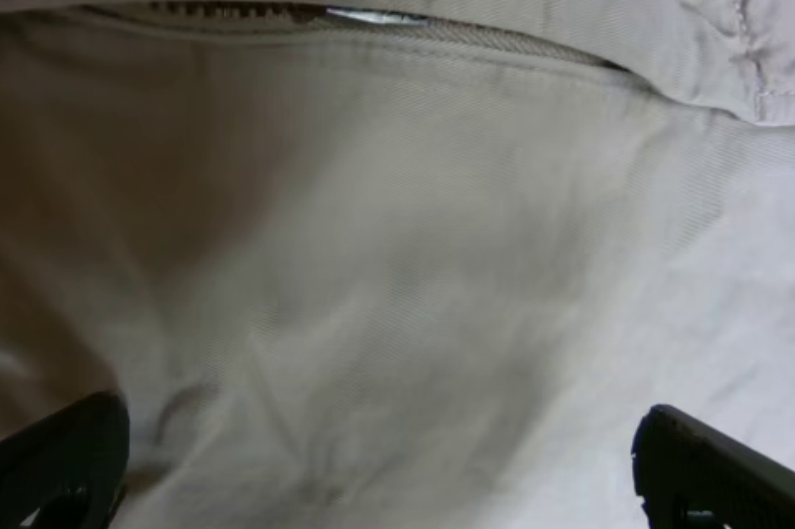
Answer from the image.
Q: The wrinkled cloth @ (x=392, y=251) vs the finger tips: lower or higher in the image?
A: higher
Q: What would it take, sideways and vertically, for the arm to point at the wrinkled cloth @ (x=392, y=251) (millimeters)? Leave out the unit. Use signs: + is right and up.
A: [2, 18]
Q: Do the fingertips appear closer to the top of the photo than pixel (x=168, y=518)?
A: yes
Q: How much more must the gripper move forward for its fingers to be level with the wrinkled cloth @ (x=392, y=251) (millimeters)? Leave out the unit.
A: 32
